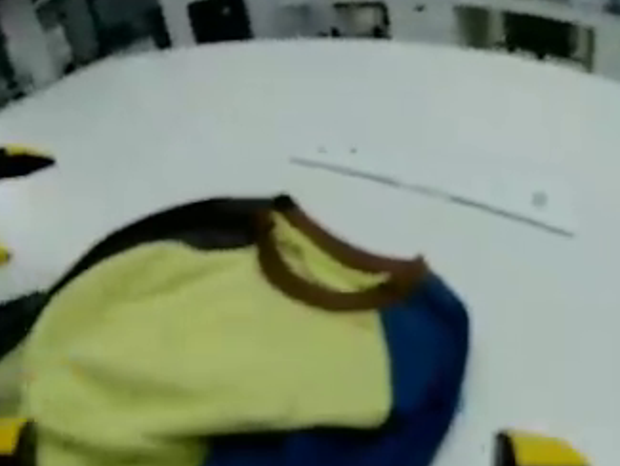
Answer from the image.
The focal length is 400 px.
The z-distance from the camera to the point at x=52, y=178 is 52.0cm.
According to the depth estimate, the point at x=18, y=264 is 34.8cm from the camera.
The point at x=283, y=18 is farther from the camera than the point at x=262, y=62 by 176.1cm.
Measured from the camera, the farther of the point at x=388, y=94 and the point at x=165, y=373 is the point at x=388, y=94.
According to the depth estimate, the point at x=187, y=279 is 29.2cm from the camera.
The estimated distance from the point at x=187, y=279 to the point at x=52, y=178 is 39.5cm.
